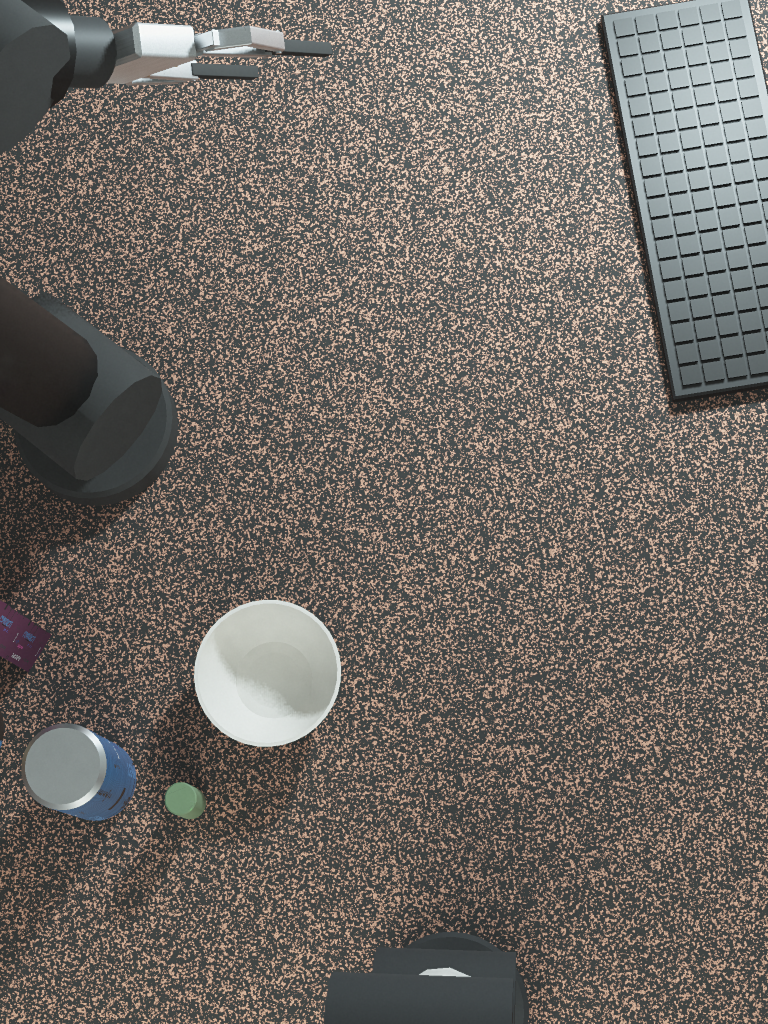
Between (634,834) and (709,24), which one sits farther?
(709,24)

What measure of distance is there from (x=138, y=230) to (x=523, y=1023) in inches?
29.46

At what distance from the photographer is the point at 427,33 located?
1.685 metres

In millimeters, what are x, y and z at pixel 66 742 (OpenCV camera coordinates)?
(-242, 176, 1437)

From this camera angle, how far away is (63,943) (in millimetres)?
1523

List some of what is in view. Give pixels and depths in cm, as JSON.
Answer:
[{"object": "keyboard", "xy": [698, 184], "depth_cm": 161.5}, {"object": "can", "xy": [78, 772], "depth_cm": 143.1}]

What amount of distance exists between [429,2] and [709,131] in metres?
0.280

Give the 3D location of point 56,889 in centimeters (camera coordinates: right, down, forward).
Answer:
(-26.6, 30.7, 153.4)

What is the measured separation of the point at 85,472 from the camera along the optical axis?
1.488m

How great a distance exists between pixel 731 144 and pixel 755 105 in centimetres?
4.2

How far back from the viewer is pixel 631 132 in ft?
5.360

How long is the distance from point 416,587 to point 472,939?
0.291 metres

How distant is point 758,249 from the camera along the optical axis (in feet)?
5.243

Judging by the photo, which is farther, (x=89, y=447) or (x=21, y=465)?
(x=21, y=465)

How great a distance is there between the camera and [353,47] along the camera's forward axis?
1687 mm

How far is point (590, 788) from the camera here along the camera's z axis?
1.521 metres

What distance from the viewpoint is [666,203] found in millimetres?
1613

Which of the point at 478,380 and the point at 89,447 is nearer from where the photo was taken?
the point at 89,447
